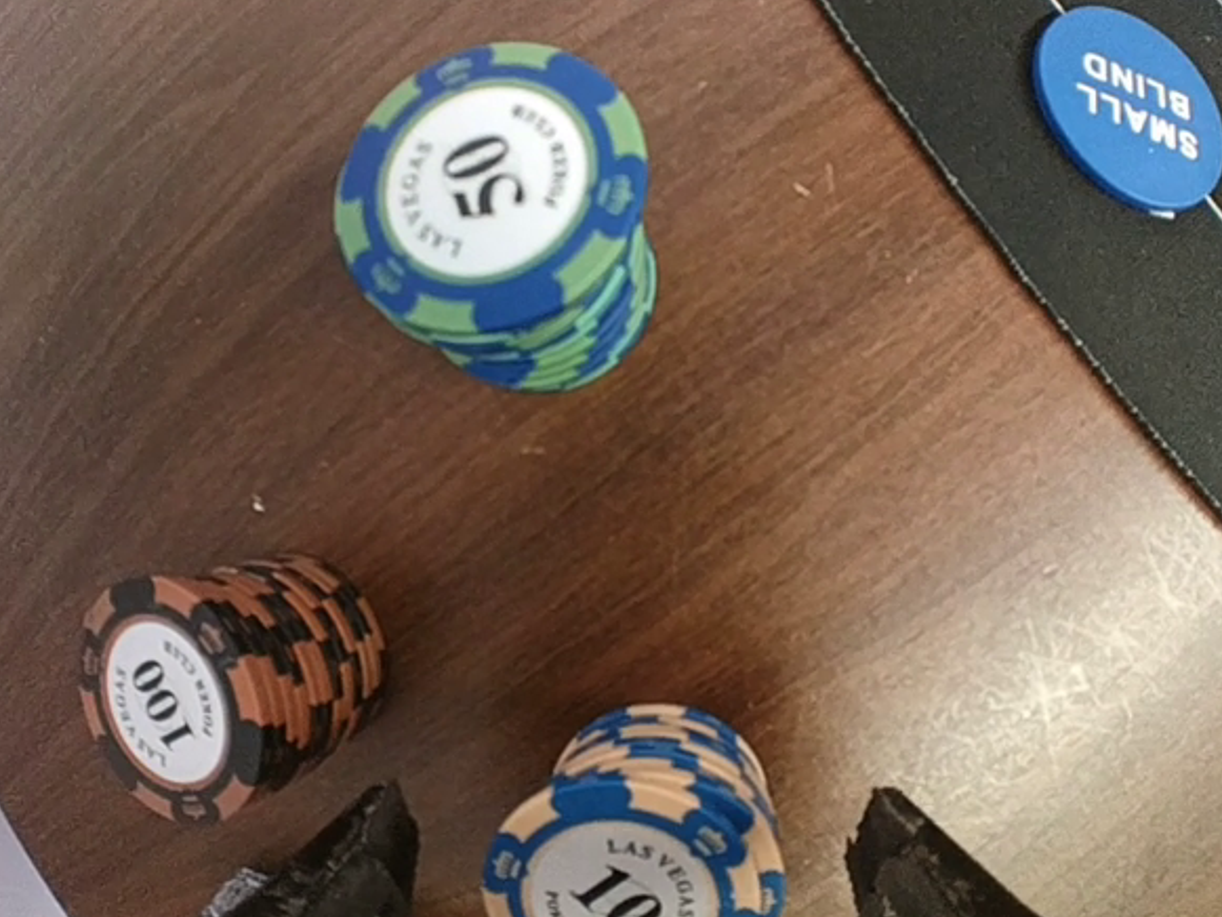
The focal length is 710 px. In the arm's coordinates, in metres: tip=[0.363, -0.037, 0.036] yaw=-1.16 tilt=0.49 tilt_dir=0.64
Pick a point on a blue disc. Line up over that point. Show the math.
Blue disc: at (1126, 102)
Spot straight below the gripper: (632, 832)
Gap right in the image ≈ 0.098 m
Gap up in the image ≈ 0.128 m
Image right, in the arm's axes = (cos(yaw), sin(yaw)) = (cos(-1.16), sin(-1.16)) = (0.399, -0.917)
Image up, in the arm's axes = (-sin(yaw), cos(yaw)) = (0.917, 0.399)
Move = gap right × image right + gap up × image up = 0.098 × (0.399, -0.917) + 0.128 × (0.917, 0.399) = (0.156, -0.039) m
Goal = tip + move = (0.363, -0.037) + (0.156, -0.039) = (0.519, -0.076) m
Distance to move = √(0.156² + (-0.039)²) = 0.161 m
Lined up already (within 0.02 m)? 0.161 ≥ 0.02, so no
